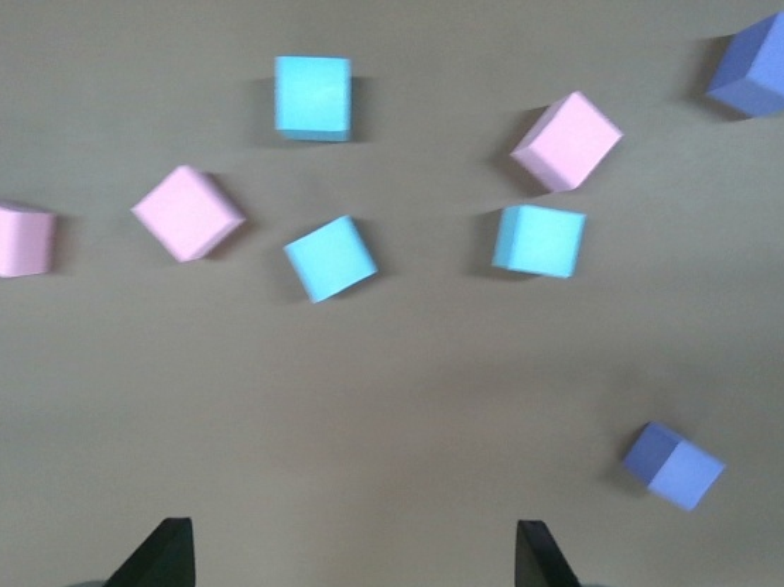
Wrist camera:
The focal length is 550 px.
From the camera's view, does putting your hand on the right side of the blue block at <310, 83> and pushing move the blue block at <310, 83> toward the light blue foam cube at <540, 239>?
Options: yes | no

no

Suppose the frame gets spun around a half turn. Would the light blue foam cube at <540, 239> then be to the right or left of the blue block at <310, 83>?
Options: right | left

left

